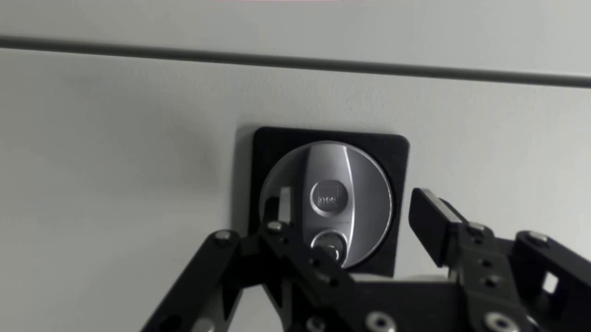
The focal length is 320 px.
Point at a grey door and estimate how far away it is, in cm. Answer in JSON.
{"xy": [485, 133], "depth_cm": 18.1}
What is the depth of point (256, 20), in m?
0.176
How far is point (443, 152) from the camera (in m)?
0.181
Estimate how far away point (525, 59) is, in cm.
17.9
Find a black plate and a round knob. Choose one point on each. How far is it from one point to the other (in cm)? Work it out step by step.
Black plate: pixel (393, 150), depth ≈ 17.4 cm
Round knob: pixel (328, 196), depth ≈ 16.7 cm
Offset in the image plane ≈ 4.4 cm
Depth offset = 17.4 − 16.7 = 0.7 cm
Total distance = √(offset in the image plane² + depth offset²) = √(4.4² + 0.7²) = 4.5 cm
